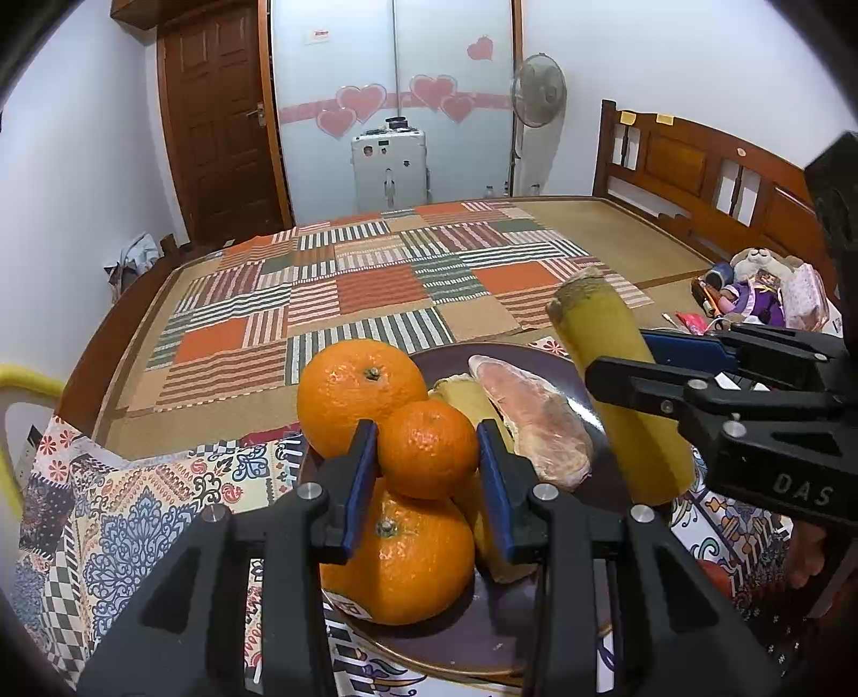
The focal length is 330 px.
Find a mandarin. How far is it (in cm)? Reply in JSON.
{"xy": [353, 380], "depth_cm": 14.2}
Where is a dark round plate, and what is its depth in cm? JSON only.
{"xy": [487, 615], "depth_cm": 10.5}
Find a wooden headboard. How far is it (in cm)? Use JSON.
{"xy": [683, 158], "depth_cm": 83.0}
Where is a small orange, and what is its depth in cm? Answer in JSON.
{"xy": [427, 441], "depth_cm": 10.3}
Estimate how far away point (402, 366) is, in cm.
15.7
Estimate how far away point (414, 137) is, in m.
1.335
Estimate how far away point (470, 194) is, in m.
1.987
